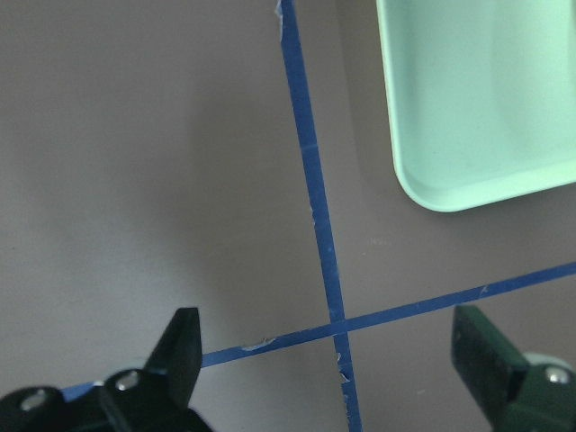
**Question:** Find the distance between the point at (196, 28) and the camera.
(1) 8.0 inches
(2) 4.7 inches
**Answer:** 1

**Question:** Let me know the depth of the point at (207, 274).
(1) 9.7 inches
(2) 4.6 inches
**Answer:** 1

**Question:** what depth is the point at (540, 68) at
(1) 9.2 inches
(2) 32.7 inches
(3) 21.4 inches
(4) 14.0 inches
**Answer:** 1

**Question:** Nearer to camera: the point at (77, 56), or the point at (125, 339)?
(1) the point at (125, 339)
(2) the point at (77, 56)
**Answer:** 2

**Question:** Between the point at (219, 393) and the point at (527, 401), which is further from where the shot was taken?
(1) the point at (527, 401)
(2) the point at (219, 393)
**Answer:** 2

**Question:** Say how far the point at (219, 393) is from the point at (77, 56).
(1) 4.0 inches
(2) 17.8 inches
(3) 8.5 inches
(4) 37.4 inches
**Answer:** 3

